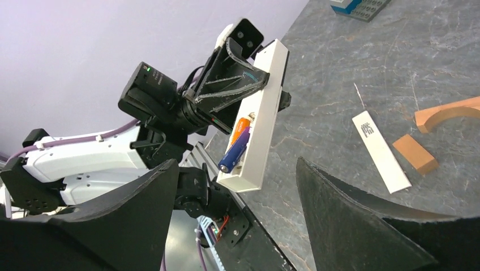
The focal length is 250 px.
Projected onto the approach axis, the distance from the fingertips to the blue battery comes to 1.4 centimetres.
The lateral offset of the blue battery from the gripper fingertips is 0.7 centimetres to the left.
